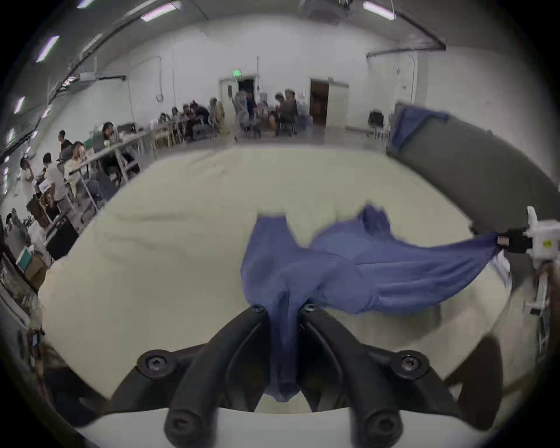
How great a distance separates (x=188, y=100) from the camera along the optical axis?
482.9 centimetres

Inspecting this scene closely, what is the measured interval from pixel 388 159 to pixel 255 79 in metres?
6.41

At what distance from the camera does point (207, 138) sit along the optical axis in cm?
402.6

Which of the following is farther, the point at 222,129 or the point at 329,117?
the point at 329,117

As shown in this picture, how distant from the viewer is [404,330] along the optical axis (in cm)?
22.3

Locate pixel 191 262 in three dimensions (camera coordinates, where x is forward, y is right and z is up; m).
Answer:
(0.359, -0.215, -0.093)

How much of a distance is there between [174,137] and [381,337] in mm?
5765

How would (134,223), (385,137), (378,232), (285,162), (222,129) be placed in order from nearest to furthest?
1. (378,232)
2. (134,223)
3. (285,162)
4. (222,129)
5. (385,137)

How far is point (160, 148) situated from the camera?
3906mm

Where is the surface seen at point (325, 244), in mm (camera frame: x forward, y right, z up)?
(369, 104, -45)

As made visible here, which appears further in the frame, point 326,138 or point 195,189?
point 326,138

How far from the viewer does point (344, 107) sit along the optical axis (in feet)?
18.31

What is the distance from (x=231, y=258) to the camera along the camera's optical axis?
375mm

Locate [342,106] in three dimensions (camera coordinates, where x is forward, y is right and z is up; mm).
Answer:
(5551, 2611, 4976)

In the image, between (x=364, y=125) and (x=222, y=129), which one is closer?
(x=222, y=129)

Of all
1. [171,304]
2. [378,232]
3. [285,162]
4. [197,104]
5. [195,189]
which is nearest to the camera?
[171,304]

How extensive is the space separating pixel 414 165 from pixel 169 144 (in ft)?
17.75

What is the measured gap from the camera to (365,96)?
201.91 inches

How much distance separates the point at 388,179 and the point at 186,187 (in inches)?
40.43

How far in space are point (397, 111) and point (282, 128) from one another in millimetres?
3589

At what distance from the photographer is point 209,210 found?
1.709ft

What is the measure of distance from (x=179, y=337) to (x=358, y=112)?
829.3cm

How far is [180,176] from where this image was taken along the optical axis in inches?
29.67
